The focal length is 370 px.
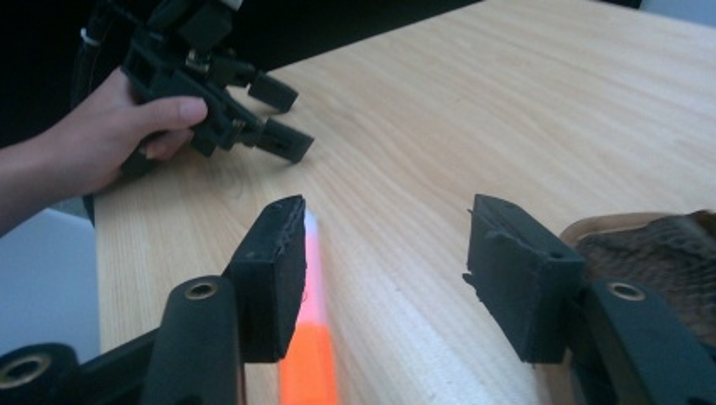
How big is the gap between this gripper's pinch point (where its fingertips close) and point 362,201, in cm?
14.0

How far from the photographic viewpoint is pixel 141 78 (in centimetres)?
23.4

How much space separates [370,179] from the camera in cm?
26.7

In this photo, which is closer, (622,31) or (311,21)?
(622,31)

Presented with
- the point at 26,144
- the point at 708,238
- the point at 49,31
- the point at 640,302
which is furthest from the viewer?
the point at 49,31

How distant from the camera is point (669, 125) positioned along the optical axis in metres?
0.274

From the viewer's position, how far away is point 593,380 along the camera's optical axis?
0.201 feet

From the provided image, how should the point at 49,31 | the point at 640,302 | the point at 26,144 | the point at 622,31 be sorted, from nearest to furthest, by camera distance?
1. the point at 640,302
2. the point at 26,144
3. the point at 49,31
4. the point at 622,31

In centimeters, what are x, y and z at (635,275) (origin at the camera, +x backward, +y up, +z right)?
(-13.8, -2.8, 10.6)

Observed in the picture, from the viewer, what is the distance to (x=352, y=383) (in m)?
0.168

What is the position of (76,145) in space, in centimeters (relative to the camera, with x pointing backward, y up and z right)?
(-23.3, 3.7, -18.0)

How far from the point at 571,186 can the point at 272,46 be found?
38.9 cm

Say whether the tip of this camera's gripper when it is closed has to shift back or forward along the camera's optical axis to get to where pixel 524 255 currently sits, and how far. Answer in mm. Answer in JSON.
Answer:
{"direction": "back", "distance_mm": 39}

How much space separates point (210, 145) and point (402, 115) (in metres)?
0.162

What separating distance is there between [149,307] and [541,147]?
0.283 m

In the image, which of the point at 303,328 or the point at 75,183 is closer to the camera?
the point at 303,328

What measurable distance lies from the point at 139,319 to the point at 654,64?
1.523ft

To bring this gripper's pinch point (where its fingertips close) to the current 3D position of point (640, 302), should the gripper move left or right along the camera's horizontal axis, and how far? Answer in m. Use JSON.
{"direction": "right", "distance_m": 0.039}

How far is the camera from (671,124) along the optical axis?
0.276 metres

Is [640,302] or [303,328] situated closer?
[640,302]

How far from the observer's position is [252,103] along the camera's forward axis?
36.3cm

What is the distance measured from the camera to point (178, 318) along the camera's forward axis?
6.0 cm

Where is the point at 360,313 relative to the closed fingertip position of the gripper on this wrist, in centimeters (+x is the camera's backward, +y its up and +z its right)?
(-8.1, -5.0, -0.7)

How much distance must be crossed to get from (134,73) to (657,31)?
49.7 centimetres

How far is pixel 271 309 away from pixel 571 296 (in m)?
0.059

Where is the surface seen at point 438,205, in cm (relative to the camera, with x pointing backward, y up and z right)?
(-24.2, -0.1, 5.4)

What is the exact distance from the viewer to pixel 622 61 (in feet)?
1.148
